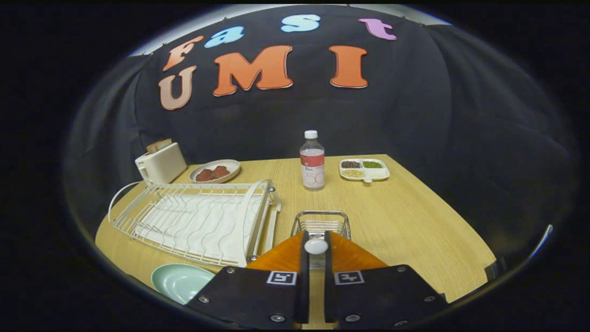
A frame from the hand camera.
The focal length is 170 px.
- pixel column 215, row 244 distance from lens (m): 0.26
- more distant: the bottle @ column 313, row 162 or the toaster @ column 160, row 162: toaster
- the worktop @ column 418, row 226 camera distance (m): 0.26
- farther from camera (the plate @ column 180, row 280 vs pixel column 338, row 292): plate @ column 180, row 280
- measured distance the bottle @ column 313, row 162 to pixel column 287, row 224 (m): 0.16
